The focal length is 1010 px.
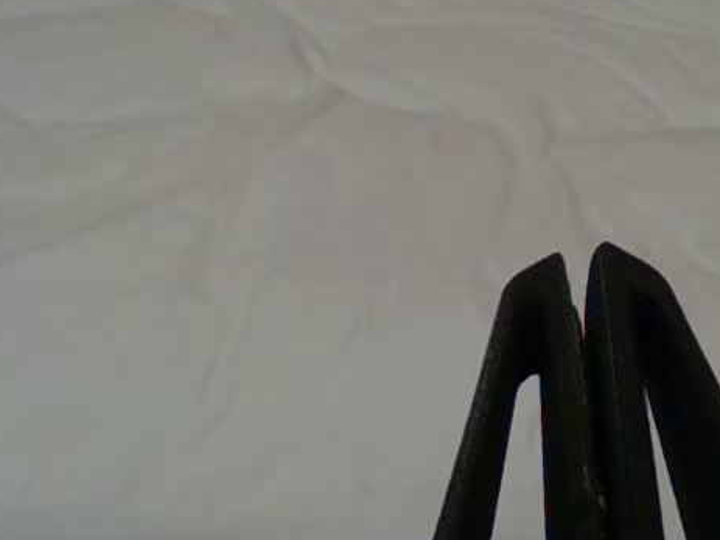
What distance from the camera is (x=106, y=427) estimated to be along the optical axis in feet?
1.576

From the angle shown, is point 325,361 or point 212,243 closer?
point 325,361

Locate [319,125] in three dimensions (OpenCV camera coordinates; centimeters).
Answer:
(-2.3, -9.0, 64.9)

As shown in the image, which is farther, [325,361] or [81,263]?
[81,263]

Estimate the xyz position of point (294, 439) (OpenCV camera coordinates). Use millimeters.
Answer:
(-29, 78, 461)

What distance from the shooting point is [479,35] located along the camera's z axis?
728mm

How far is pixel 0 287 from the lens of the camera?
0.555 meters

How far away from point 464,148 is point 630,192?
0.356ft

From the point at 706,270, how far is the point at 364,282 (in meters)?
0.178

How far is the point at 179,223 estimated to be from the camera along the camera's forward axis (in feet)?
1.907

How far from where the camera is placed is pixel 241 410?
0.475 m

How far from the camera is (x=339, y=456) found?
45.2 cm

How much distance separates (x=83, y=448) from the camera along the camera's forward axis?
474mm

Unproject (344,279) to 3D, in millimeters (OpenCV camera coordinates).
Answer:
(-7, 6, 529)

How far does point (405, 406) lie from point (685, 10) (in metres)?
0.434

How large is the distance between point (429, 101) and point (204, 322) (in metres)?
0.235

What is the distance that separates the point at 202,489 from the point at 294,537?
0.156 ft

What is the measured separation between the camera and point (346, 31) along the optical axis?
2.458ft

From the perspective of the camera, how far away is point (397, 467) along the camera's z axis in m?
0.443
